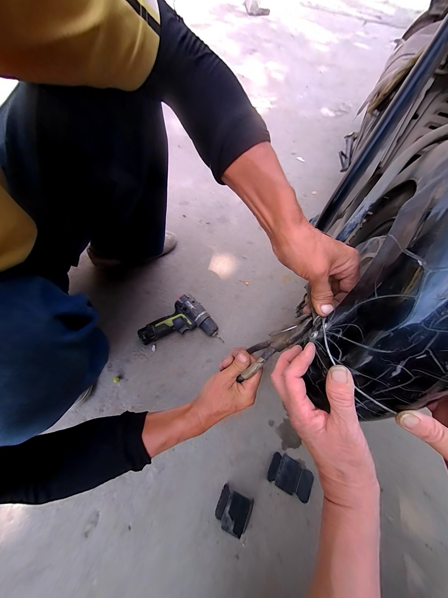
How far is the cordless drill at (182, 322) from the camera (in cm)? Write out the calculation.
Edges: (144, 345), (198, 301)
Physical size ≈ 19.3 cm
Size in the image = √((198 − 144)² + (345 − 301)²) = 70 px
Focal length ≈ 190 px
Depth = focal length × physical size / size in the image = 190 × 19.3 / 70 = 52.4 cm
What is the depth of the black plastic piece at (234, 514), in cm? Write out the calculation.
Edges: (240, 493), (227, 532)
Physical size ≈ 8.5 cm
Size in the image = √((240 − 227)² + (532 − 493)²) = 41 px
Depth = focal length × physical size / size in the image = 190 × 8.5 / 41 = 39.4 cm
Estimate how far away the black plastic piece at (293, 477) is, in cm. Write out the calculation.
Edges: (270, 464), (311, 488)
Physical size ≈ 10.6 cm
Size in the image = √((311 − 270)² + (488 − 464)²) = 48 px
Depth = focal length × physical size / size in the image = 190 × 10.6 / 48 = 42.0 cm
